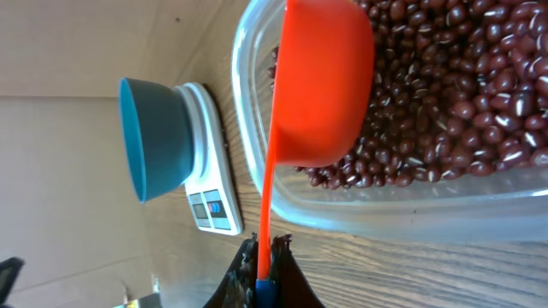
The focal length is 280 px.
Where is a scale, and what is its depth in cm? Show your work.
Pixel: (208, 183)
Edge pixels: (187, 83), (219, 232)
Size in the image = √((219 − 187)² + (232 − 83)²) = 152 px
Physical size ≈ 21.2 cm
Distance from the camera = focal length × physical size / size in the image = 280 × 21.2 / 152 = 39.1 cm
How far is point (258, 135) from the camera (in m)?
0.162
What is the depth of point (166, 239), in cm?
77.8
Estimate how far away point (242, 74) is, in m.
0.162
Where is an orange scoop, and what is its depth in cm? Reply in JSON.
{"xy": [326, 54], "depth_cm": 8.8}
